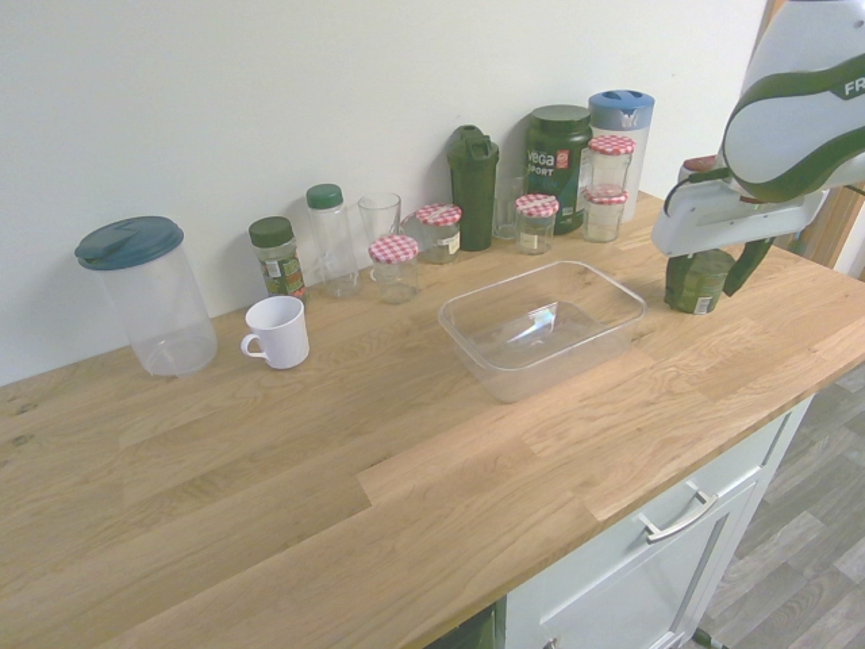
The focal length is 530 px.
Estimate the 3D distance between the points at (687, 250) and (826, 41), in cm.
22.8
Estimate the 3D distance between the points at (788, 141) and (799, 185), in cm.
3.7
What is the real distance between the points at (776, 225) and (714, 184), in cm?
11.2
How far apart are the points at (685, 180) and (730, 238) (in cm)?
10.8
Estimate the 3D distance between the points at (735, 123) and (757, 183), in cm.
5.3
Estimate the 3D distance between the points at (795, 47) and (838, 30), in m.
0.031
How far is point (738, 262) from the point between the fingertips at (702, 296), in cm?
6.0
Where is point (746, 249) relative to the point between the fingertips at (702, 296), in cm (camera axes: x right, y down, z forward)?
3.6, -5.7, -3.9
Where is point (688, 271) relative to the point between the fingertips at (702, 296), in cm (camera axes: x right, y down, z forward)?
-4.6, -2.8, -5.8
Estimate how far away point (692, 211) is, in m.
0.571
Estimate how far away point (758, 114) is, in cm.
41.7
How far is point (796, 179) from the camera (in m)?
0.410
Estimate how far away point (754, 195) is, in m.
0.452
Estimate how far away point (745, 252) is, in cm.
66.7
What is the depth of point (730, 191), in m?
0.568
